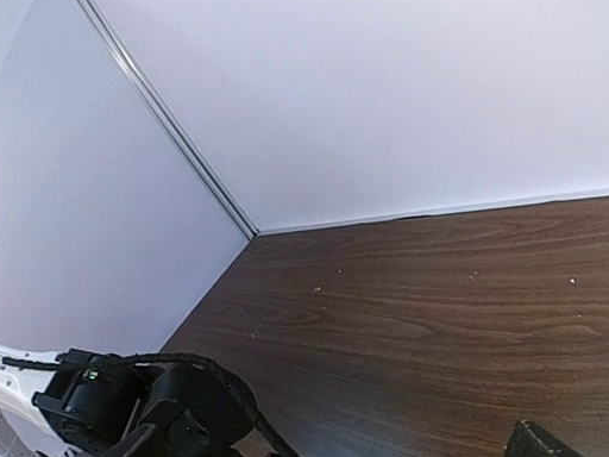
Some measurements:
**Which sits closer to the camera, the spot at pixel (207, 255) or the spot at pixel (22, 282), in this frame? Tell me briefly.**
Should be the spot at pixel (22, 282).

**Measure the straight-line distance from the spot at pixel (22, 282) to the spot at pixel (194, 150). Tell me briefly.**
The distance is about 52.9 cm.

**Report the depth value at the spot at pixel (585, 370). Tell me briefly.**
30.6 cm from the camera.

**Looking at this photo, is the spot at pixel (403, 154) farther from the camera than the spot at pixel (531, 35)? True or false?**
True.

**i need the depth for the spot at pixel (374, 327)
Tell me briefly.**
Depth: 53.5 cm.

